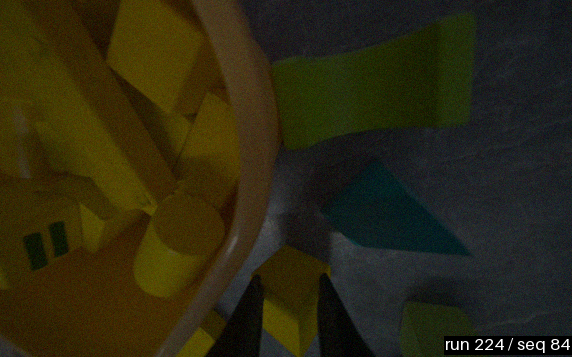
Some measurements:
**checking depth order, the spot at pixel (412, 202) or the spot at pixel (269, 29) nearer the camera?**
The spot at pixel (412, 202).

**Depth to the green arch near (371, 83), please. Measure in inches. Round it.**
Approx. 3 inches.

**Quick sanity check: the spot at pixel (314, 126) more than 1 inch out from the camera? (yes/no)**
Yes.

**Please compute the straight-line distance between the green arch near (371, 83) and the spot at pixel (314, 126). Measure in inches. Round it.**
Approx. 1 inch.

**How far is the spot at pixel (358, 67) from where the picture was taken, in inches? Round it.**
Approx. 3 inches.

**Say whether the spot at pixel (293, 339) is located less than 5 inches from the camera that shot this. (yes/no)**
Yes.

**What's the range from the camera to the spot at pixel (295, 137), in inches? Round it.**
Approx. 3 inches.

